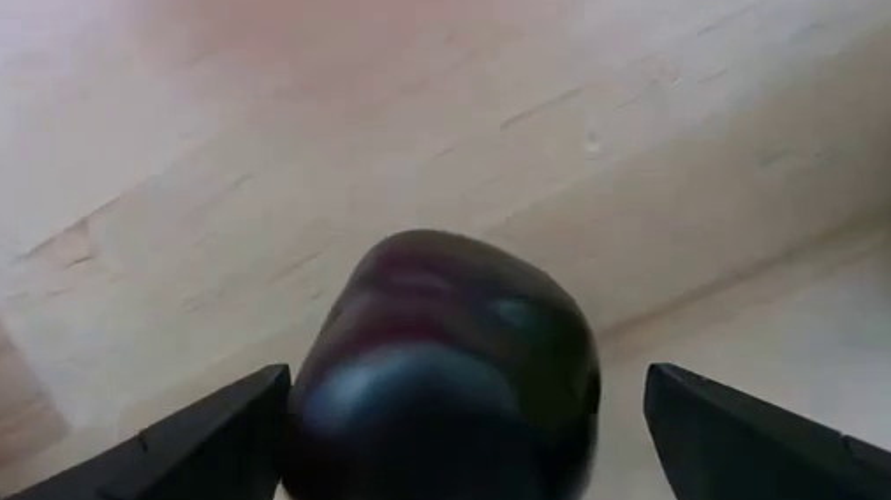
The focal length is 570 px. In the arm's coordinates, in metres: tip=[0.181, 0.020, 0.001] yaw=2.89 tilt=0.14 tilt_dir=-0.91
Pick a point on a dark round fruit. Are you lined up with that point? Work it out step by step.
Dark round fruit: pixel (442, 425)
Where the gripper would land: (472, 384)
Gap right in the image: about -0.003 m
Gap up in the image: about 0.008 m (as if seen from straight overhead; perspective puts the point's pixel below the landing spot)
Image right, in the arm's axes = (cos(yaw), sin(yaw)) = (cos(2.89), sin(2.89)) = (-0.969, 0.249)
Image up, in the arm's axes = (-sin(yaw), cos(yaw)) = (-0.249, -0.969)
Move = gap right * image right + gap up * image up = -0.003 * (-0.969, 0.249) + 0.008 * (-0.249, -0.969) = (0.001, -0.008) m
Goal = tip + move = (0.181, 0.020) + (0.001, -0.008) = (0.182, 0.012) m
Distance to move = sqrt(0.001^2 + (-0.008)^2) = 0.008 m
Lined up (within 0.02 m)? 0.008 < 0.02, so yes
